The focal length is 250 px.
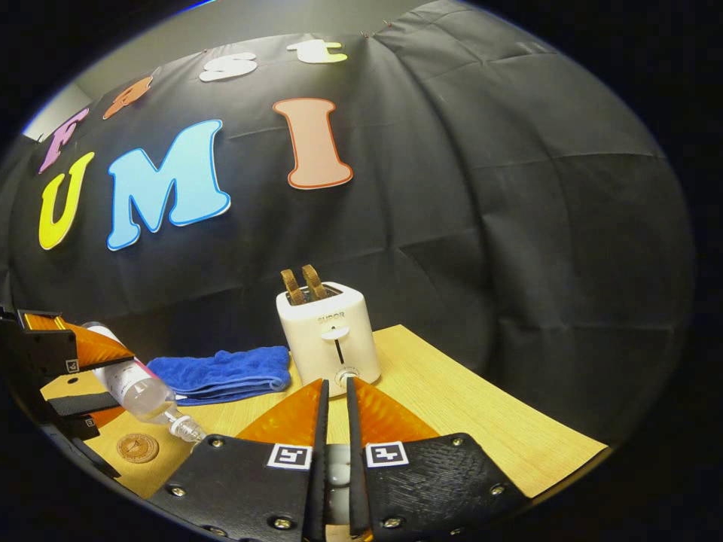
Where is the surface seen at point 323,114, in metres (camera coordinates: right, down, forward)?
(-0.087, -0.480, 0.517)

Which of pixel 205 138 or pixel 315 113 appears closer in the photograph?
pixel 205 138

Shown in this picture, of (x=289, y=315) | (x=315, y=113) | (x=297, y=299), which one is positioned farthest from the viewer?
(x=315, y=113)

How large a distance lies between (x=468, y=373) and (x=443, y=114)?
646 millimetres

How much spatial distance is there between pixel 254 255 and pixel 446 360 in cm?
43.9

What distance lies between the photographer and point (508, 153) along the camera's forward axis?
15.03 inches

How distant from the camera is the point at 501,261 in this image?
0.441 metres

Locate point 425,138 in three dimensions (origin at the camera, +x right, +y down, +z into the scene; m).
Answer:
(0.173, -0.382, 0.518)

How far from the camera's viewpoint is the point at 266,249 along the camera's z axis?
482mm

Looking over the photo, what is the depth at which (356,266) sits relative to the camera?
0.560 metres

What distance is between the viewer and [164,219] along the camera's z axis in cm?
38.5

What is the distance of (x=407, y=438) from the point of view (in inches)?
2.87

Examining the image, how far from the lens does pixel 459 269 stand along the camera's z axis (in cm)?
52.2

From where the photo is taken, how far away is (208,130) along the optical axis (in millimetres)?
407

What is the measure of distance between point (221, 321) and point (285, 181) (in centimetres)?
38.3

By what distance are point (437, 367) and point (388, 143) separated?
0.602 meters

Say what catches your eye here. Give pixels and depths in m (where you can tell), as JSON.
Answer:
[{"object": "folded blue towel", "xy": [220, 370], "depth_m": 0.361}, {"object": "white toaster", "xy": [328, 335], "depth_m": 0.295}, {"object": "table", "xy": [454, 406], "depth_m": 0.239}, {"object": "tilted bottle", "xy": [141, 391]}, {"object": "pale teapot lid", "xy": [337, 473]}, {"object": "coaster", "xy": [137, 448]}]

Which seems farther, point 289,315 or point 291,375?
point 291,375
